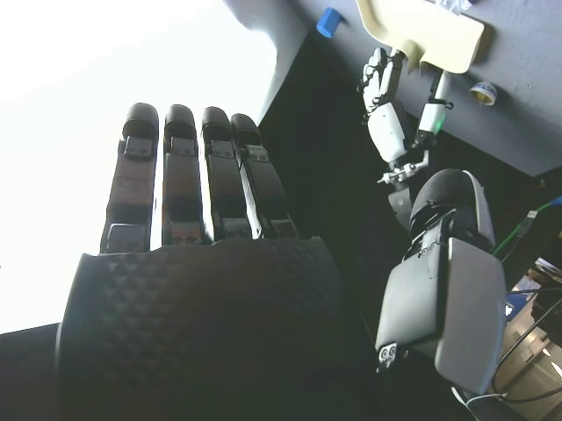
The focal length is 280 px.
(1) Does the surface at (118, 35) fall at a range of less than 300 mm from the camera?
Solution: no
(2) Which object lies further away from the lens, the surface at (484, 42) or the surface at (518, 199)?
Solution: the surface at (518, 199)
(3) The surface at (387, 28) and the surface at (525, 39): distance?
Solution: 192 mm
